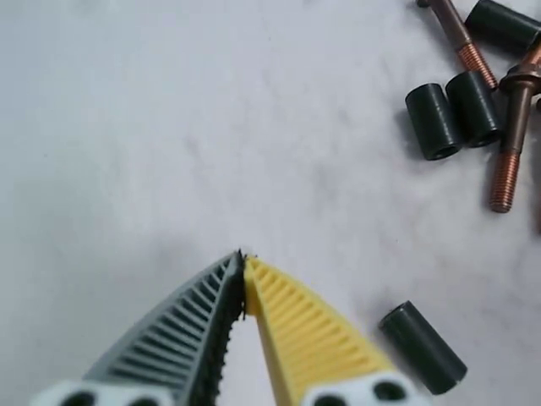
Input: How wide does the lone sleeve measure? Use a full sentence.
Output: The estimated width of the lone sleeve is 17 mm.
